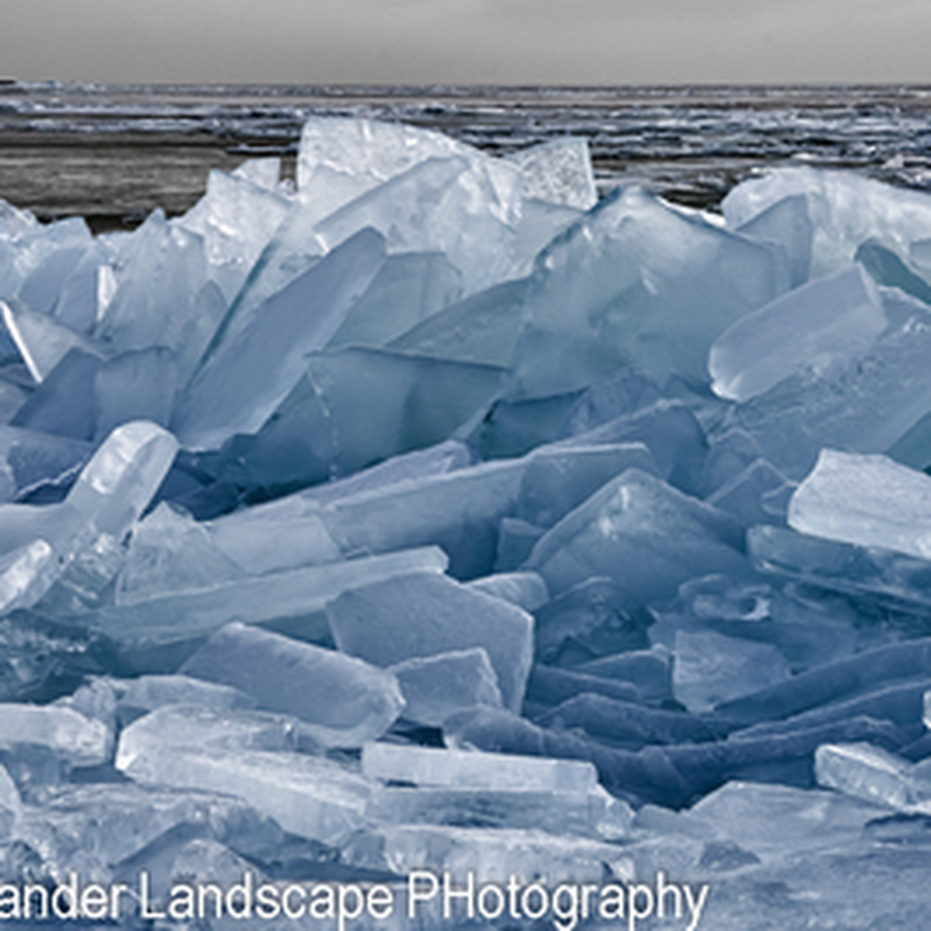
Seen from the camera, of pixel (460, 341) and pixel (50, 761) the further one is pixel (460, 341).
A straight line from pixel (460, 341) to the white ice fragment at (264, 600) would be 0.87 m long.
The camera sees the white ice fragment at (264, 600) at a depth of 3.09 m.
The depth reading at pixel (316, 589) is 3.09 m.
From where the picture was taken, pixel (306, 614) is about 3.08 m away.
